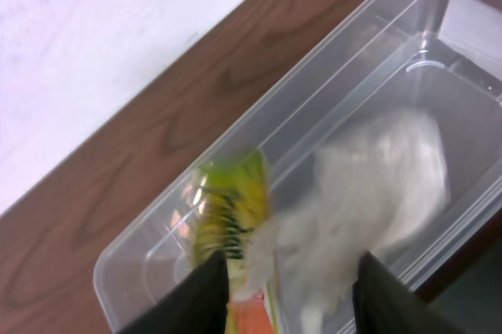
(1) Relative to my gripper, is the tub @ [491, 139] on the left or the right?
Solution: Right.
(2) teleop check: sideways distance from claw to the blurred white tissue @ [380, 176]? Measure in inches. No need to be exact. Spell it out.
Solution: Right: three inches.
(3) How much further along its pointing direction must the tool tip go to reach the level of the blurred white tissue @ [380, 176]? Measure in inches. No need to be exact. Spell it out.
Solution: Five inches.
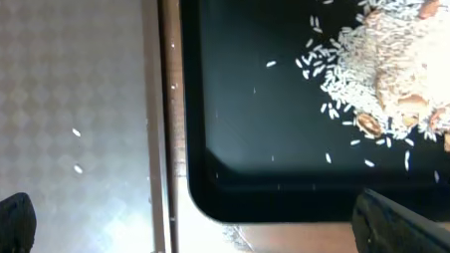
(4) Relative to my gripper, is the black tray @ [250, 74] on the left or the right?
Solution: Right.
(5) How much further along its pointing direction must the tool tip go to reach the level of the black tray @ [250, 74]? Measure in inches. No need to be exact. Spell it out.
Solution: Six inches.
